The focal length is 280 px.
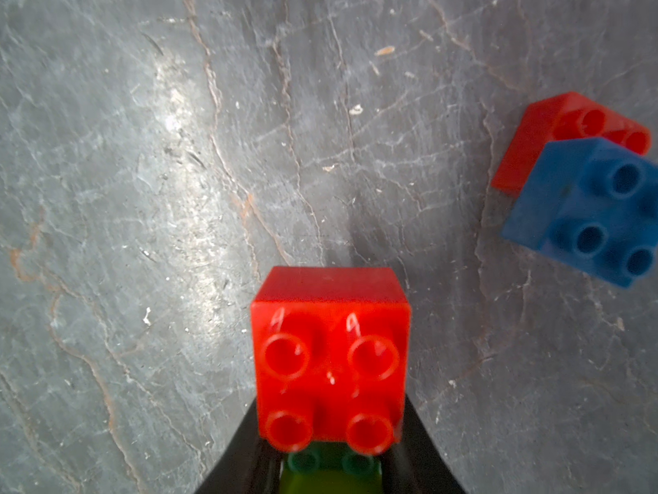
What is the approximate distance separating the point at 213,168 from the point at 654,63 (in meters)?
0.17

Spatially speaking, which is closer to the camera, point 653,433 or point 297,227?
point 297,227

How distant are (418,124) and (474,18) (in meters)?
0.04

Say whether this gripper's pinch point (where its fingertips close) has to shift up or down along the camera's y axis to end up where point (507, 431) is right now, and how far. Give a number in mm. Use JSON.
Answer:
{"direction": "down", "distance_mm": 39}

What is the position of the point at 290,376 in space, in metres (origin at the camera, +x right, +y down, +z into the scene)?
(-0.007, 0.024, 0.055)

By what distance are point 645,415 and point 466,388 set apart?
0.09 m

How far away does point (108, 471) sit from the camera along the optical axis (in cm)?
14.5

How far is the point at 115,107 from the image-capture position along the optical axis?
10.4 cm

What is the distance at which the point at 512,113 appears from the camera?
10.6cm

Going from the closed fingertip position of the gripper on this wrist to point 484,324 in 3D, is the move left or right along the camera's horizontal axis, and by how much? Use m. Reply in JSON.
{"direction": "right", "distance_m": 0.071}

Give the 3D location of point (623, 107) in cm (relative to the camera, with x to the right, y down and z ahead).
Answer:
(11.4, -5.0, 10.6)

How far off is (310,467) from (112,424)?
0.417 ft

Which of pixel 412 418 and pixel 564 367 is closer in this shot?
pixel 412 418

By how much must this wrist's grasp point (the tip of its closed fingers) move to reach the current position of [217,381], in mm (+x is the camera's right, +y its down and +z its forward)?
(-53, 11, 37)

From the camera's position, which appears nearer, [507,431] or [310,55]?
[310,55]

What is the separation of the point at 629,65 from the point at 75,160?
21.6 centimetres

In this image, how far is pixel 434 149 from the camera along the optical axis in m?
0.11

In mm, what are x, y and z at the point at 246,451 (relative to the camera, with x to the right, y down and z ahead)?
(-18, 42, 61)

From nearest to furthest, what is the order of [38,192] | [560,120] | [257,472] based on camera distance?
[257,472] < [560,120] < [38,192]

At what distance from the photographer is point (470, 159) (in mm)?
110

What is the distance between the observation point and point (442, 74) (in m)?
0.10

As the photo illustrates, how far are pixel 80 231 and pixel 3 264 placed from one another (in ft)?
0.12

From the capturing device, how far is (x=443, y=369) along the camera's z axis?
5.24 inches

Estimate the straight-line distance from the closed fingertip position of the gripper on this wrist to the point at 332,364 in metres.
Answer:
0.05

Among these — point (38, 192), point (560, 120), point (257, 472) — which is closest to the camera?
point (257, 472)

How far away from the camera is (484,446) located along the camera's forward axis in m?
0.14

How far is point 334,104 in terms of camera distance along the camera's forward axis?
0.344 ft
